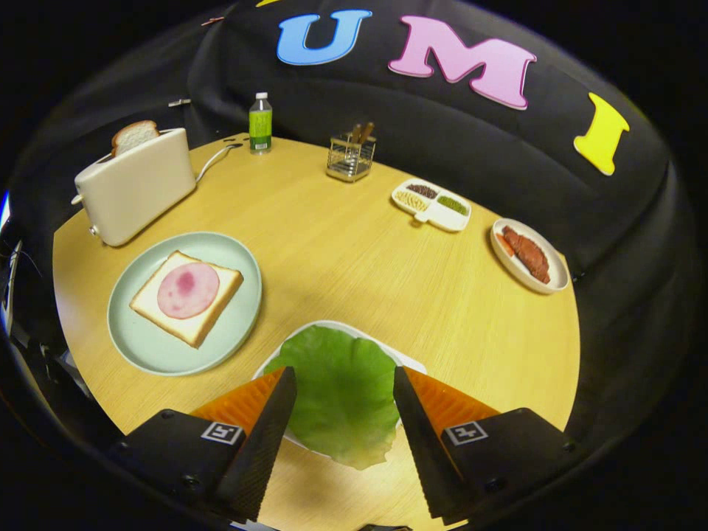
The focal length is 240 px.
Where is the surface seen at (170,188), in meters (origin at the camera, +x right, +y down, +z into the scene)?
(-0.313, -0.157, 0.306)

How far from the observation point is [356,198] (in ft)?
1.370

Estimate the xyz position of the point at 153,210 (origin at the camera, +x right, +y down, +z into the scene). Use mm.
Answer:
(-330, -110, 287)

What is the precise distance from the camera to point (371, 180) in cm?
48.2

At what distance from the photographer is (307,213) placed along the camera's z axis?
36.6cm

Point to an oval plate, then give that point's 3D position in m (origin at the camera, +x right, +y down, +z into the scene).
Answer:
(529, 256), at (0.318, -0.023, 0.354)

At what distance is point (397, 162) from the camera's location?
59.6 centimetres

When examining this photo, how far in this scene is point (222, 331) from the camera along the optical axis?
19.8 centimetres

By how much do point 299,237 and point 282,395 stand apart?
249 millimetres

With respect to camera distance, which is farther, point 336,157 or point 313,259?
point 336,157

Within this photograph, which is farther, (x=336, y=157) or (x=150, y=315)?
(x=336, y=157)

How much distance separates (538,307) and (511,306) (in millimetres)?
65

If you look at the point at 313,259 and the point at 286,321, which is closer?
the point at 286,321

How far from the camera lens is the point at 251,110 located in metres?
0.443

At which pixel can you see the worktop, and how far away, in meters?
[345,251], 0.317 meters

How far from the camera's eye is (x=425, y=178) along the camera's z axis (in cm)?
59.0

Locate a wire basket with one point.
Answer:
(351, 157)

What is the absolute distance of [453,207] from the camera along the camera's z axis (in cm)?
43.1

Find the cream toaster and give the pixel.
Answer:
(131, 188)

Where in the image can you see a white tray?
[415,363]

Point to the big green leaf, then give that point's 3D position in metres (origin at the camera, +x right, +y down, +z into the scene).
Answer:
(339, 394), at (-0.011, 0.115, 0.162)

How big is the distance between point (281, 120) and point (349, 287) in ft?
2.367

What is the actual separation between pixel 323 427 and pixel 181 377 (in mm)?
148
